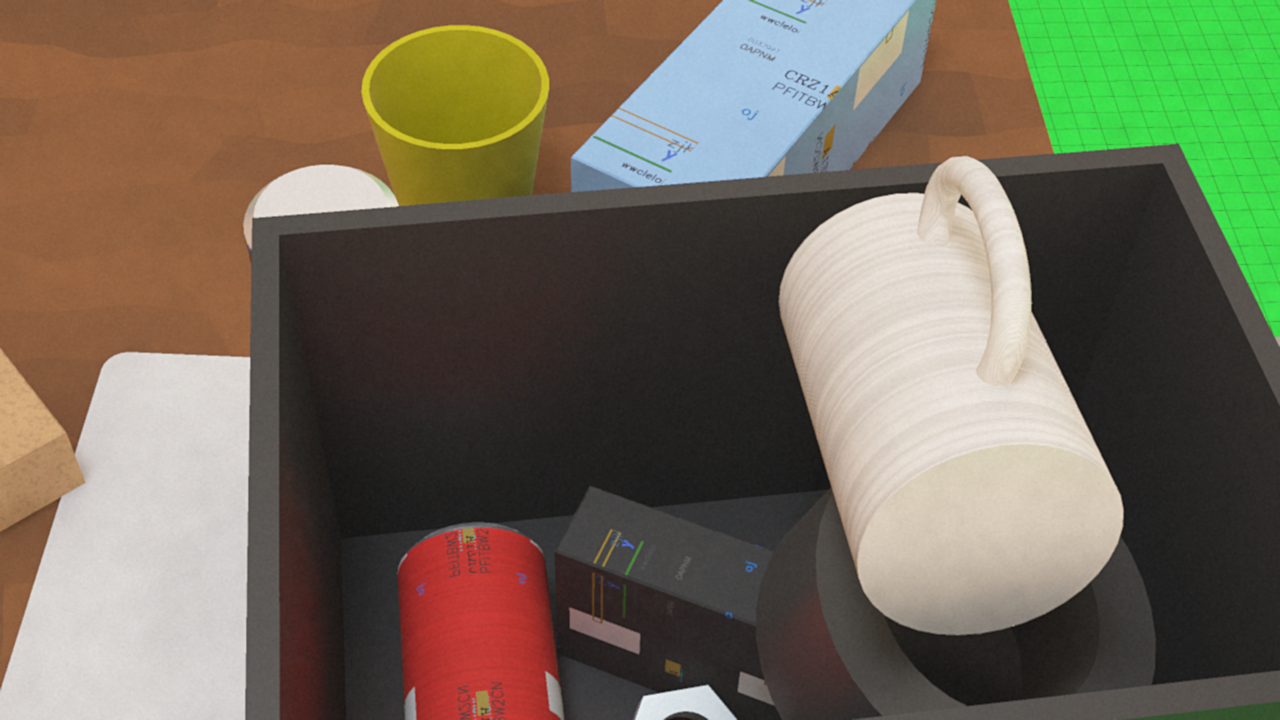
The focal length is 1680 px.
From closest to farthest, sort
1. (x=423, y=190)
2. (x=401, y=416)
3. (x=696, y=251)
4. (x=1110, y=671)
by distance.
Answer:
1. (x=1110, y=671)
2. (x=696, y=251)
3. (x=401, y=416)
4. (x=423, y=190)

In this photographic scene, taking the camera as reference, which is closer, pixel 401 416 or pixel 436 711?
pixel 436 711

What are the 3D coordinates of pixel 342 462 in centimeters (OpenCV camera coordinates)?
(-10.8, 3.7, 60.9)

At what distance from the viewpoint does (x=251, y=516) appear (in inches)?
17.75

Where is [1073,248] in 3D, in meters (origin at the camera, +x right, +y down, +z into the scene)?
(0.148, -0.038, 0.574)

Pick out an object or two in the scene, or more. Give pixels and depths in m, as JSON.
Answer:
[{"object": "mug", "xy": [945, 410], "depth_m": 0.438}, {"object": "box", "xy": [661, 602], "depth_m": 0.559}]

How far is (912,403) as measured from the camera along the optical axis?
0.445 m

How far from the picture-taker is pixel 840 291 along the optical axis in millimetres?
491

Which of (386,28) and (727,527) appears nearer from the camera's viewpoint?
(727,527)

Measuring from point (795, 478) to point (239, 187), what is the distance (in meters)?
0.298

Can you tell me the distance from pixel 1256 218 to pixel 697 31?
1.298 m

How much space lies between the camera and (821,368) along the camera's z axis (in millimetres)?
484

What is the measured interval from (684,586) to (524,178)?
229 millimetres

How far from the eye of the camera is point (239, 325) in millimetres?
719

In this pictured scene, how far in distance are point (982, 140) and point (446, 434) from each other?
1.093 ft

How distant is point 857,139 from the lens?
2.551ft

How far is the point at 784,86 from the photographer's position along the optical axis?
0.720 meters

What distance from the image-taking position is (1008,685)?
24.08 inches
